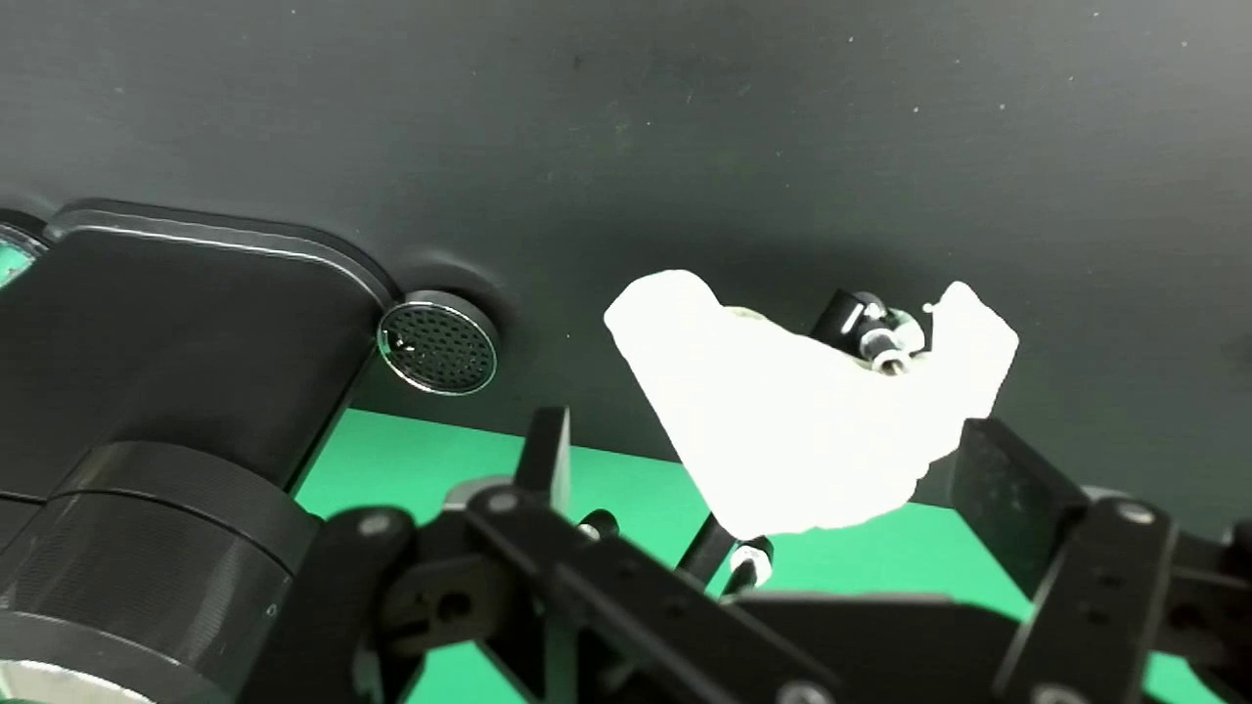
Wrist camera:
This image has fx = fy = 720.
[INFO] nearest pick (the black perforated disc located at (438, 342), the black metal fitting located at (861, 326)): black metal fitting
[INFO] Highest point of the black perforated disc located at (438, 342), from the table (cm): 3
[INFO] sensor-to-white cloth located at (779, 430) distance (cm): 32
